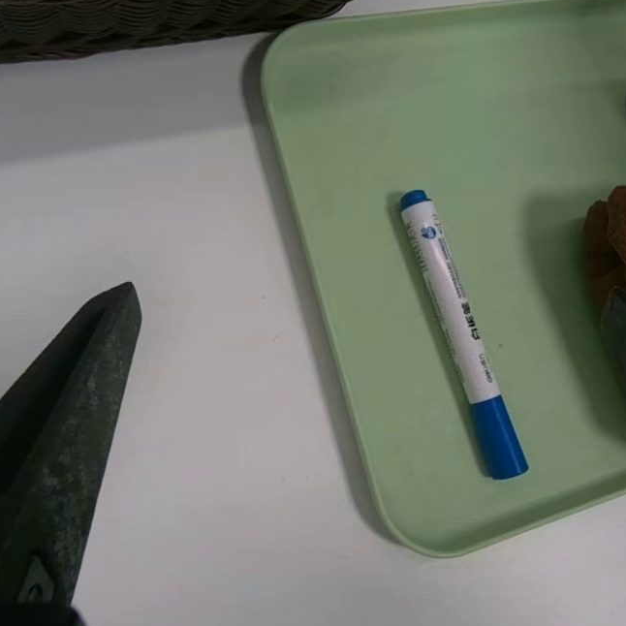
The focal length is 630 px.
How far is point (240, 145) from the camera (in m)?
0.307
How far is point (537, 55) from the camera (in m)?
0.355
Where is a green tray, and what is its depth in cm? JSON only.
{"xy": [453, 101], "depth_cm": 33.7}
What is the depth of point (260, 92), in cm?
31.5
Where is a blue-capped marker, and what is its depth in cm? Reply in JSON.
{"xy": [491, 421], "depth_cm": 29.3}
